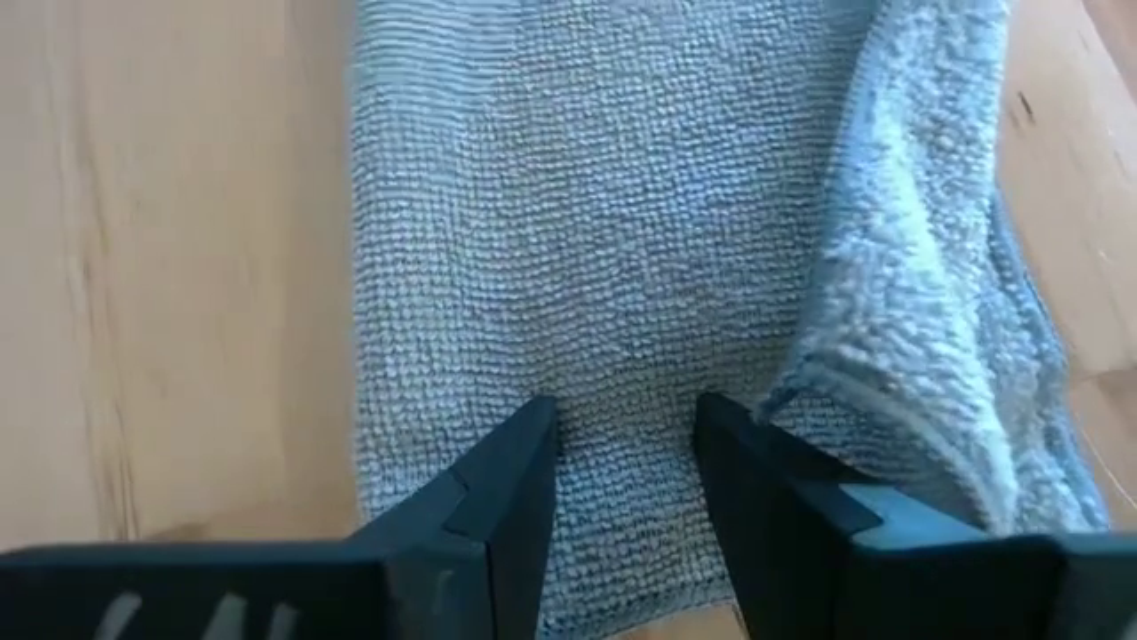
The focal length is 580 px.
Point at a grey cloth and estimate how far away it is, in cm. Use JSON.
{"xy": [681, 212], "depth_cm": 11.3}
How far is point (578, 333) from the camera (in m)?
0.108
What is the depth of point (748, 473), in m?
0.081
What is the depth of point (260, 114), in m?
0.120
